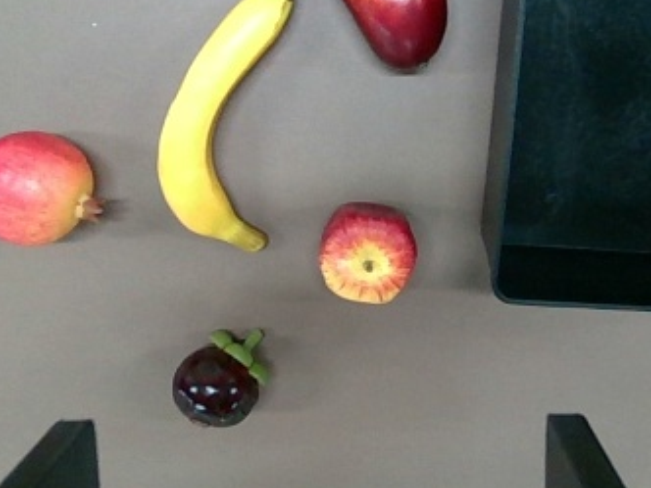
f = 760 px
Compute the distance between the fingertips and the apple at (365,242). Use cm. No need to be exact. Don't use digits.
thirty-four centimetres

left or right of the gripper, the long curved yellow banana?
left

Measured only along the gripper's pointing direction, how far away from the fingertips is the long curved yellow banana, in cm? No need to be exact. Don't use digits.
thirty-five centimetres

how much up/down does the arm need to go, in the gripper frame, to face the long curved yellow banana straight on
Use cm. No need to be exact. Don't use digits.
eleven centimetres up

